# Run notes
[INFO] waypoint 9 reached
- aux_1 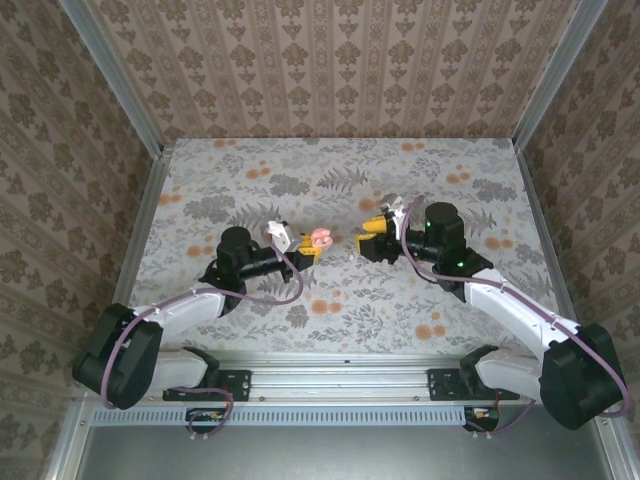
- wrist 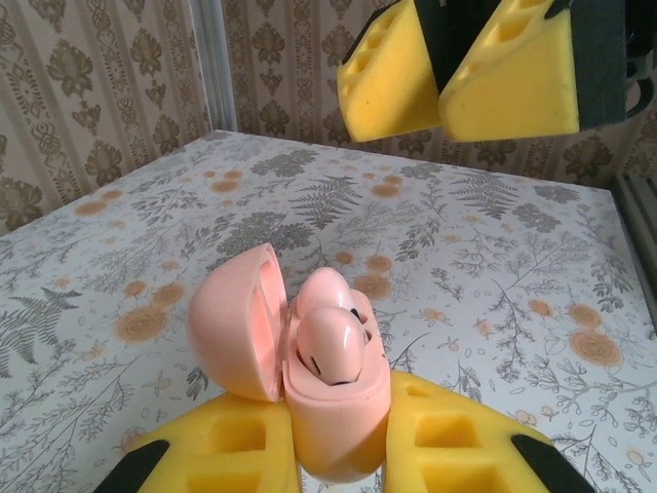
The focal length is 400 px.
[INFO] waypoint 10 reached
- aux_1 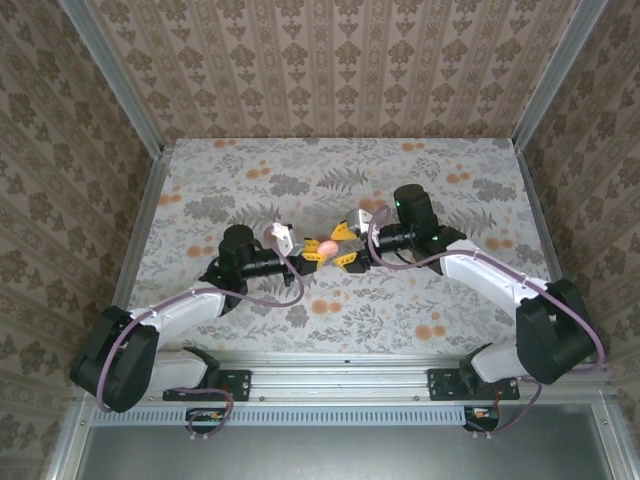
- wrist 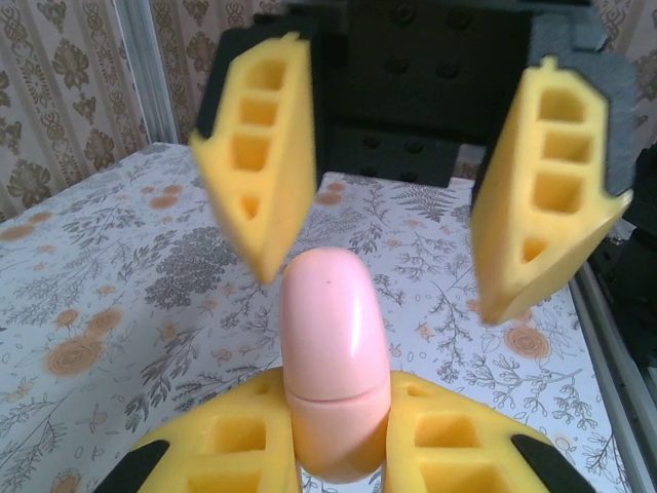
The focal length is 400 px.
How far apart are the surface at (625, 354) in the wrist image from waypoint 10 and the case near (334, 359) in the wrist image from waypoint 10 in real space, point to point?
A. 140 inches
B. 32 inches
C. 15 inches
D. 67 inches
C.
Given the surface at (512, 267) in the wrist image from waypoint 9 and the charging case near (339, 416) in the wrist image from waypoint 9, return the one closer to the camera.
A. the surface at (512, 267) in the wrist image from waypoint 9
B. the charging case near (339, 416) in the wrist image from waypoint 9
B.
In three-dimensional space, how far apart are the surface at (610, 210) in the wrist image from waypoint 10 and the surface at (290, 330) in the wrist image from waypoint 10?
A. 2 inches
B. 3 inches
B.
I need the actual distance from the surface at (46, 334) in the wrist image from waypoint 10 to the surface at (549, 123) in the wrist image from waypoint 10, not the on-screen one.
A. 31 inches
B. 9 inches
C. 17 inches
C.
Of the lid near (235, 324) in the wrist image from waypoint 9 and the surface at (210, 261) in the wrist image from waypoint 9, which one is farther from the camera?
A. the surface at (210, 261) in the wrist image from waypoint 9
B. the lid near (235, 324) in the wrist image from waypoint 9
A.
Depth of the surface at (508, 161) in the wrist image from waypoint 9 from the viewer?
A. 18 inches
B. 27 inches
B.
